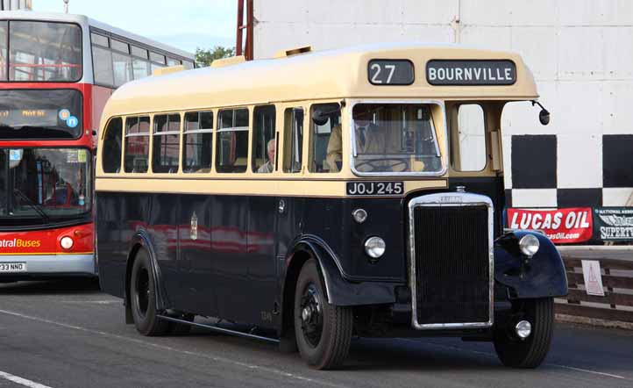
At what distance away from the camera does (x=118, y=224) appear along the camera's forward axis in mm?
17547

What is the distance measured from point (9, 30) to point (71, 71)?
1.26 meters

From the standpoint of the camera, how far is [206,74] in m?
15.5

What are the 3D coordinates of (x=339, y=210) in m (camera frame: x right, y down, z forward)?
(0.20, 0.14, 12.39)

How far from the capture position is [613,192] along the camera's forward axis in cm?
3459

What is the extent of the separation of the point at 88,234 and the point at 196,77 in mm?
8443

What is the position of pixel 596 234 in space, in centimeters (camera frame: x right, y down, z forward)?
(719, 105, 3719)

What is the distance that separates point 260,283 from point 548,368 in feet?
9.19

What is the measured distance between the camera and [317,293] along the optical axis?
41.2 ft

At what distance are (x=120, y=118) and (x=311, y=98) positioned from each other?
5.35 meters

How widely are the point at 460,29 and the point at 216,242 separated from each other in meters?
18.5

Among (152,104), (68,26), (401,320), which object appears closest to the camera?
(401,320)

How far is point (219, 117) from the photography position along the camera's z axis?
14859mm

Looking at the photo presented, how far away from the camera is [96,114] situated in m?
23.5

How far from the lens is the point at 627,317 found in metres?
17.9

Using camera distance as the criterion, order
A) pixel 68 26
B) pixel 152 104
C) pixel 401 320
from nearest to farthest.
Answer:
1. pixel 401 320
2. pixel 152 104
3. pixel 68 26

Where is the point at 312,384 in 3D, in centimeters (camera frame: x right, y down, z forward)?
(-3, 153, 1159)

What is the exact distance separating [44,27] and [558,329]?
33.0ft

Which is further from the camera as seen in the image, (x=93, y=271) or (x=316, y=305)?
(x=93, y=271)

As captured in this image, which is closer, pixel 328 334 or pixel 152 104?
pixel 328 334

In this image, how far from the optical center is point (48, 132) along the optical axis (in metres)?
23.2

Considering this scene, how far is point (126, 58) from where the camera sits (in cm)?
2522

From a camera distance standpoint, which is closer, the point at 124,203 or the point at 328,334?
the point at 328,334
